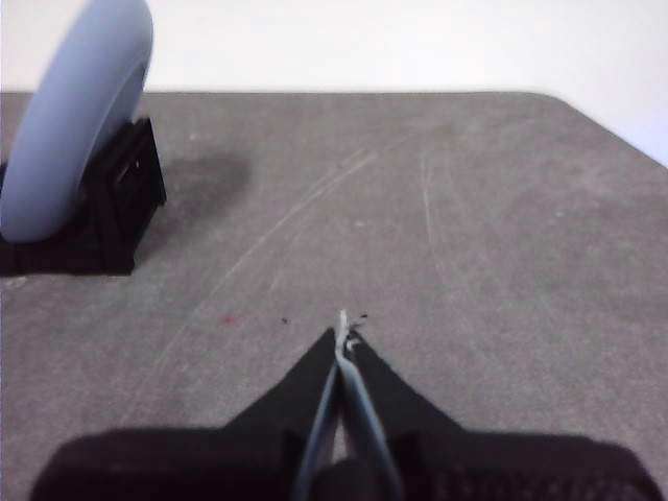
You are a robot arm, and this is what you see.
How far back from the lens is pixel (586, 164) in inches? Digits only.
=> 21.2
how far away is pixel (606, 214) from the camera in this shot
Answer in inches. Digits only.
=> 17.4
Does the camera see pixel (350, 46) from a shorter distance than pixel (650, 214)? Write 1 for yes and 0 for no.
=> 0
